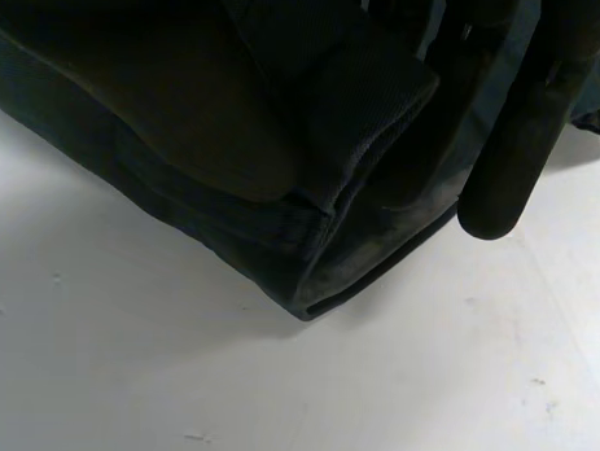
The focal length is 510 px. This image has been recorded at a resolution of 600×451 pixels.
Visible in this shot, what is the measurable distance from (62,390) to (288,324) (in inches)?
2.56

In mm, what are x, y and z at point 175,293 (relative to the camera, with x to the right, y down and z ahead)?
(-36, 20, 151)

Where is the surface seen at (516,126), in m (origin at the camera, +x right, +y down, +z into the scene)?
(0.053, -0.024, 0.120)

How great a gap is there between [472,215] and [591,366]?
0.143 m

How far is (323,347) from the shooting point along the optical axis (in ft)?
0.546

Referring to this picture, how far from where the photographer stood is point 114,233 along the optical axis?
0.491ft

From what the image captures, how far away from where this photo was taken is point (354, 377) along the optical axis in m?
0.167

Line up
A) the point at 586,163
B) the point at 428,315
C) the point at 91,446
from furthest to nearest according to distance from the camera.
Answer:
the point at 586,163 → the point at 428,315 → the point at 91,446

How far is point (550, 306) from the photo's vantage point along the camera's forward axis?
222 millimetres

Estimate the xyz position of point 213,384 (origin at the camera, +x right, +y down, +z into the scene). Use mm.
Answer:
(-24, 45, 147)

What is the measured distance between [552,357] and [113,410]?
174mm

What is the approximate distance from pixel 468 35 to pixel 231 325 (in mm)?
104

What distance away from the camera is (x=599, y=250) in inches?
9.94

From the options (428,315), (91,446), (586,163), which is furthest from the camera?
(586,163)

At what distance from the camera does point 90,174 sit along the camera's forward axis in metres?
0.153

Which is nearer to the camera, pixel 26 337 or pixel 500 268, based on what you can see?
pixel 26 337

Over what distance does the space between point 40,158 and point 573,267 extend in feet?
0.748

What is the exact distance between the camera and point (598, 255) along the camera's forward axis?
250 millimetres

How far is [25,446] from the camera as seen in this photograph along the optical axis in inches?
4.87

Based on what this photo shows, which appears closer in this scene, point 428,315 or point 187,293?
point 187,293

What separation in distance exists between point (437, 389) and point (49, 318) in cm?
12.7

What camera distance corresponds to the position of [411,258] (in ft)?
0.641
